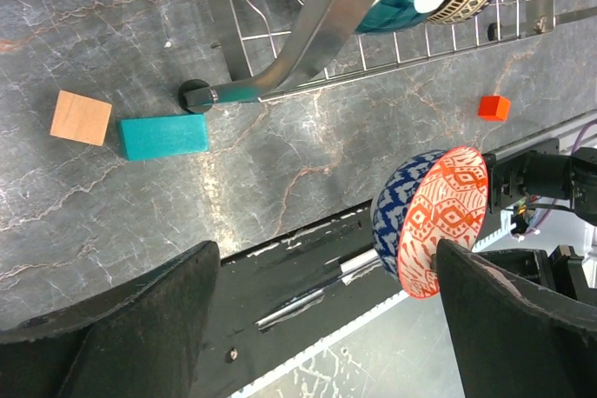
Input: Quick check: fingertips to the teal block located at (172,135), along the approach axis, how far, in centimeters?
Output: 10
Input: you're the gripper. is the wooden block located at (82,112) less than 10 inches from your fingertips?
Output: yes
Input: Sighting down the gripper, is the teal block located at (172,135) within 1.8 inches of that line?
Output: no
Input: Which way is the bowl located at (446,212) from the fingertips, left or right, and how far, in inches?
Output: right by 4
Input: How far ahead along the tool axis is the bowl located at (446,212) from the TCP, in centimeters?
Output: 10
